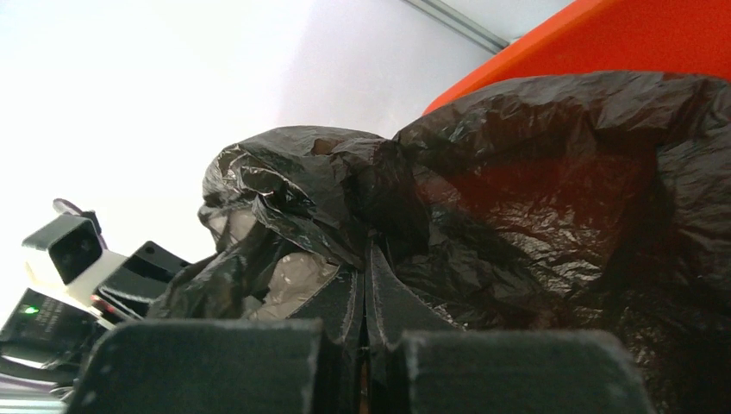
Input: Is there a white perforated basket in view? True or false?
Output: false
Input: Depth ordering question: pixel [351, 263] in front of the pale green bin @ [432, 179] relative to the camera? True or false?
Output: I don't see any pale green bin in this image.
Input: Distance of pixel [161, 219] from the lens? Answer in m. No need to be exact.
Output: around 0.74 m
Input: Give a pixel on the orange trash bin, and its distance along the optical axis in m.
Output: [638, 38], 0.21 m
